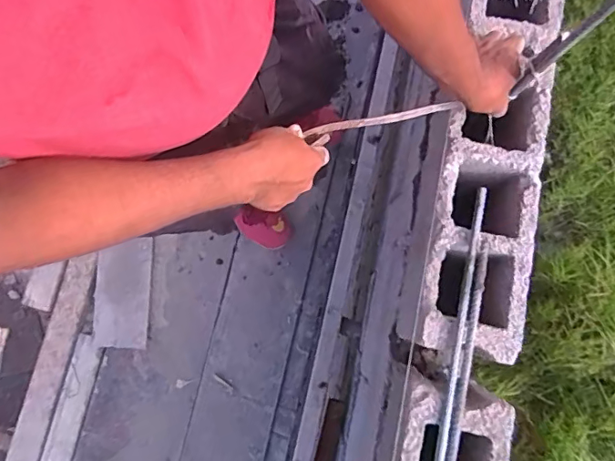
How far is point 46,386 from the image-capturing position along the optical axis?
1430 mm

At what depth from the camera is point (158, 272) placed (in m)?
1.441

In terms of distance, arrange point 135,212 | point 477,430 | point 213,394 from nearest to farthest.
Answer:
point 135,212, point 477,430, point 213,394

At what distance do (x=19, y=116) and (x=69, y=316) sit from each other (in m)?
1.320

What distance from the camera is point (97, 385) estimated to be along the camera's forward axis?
141.4 cm

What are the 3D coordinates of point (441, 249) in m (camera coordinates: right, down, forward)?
(0.172, 0.022, 0.669)

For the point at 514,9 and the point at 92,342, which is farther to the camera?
the point at 92,342

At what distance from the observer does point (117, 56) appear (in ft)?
0.977

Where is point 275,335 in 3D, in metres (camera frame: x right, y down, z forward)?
(-0.087, 0.283, 1.433)

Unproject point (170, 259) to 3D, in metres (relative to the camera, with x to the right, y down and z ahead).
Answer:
(-0.384, 0.076, 1.455)

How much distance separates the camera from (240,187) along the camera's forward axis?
0.492 m

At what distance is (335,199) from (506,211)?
0.798 meters

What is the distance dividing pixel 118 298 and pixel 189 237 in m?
0.249

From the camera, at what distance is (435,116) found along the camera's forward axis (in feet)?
2.745

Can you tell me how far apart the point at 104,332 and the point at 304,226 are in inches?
24.43

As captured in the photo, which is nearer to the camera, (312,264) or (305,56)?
(305,56)

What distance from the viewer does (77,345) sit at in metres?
1.438

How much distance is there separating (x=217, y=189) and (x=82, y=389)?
1.176 metres

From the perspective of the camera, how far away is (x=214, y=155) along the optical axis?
472mm

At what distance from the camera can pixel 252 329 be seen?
1439 mm

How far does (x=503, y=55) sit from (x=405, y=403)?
0.440 metres

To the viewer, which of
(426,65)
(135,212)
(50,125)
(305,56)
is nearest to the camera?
(50,125)

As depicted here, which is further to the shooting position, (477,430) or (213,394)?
(213,394)
